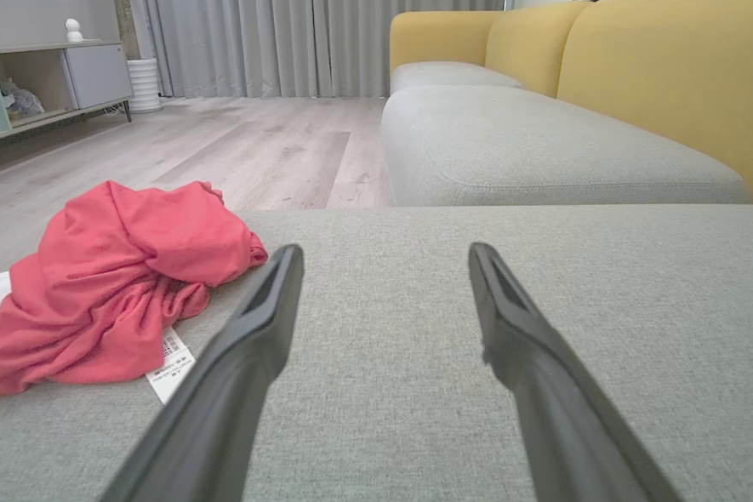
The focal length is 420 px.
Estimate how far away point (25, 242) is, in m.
1.192
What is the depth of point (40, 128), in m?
2.530
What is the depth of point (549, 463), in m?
0.061
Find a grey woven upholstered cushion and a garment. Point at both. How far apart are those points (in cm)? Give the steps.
Grey woven upholstered cushion: at (736, 312), depth ≈ 26.8 cm
Garment: at (139, 246), depth ≈ 27.1 cm
Difference across the image ≈ 39.7 cm
Depth difference = 27.1 − 26.8 = 0.3 cm
Straight-line distance = √(difference across the image² + depth difference²) = √(39.7² + 0.3²) = 39.7 cm
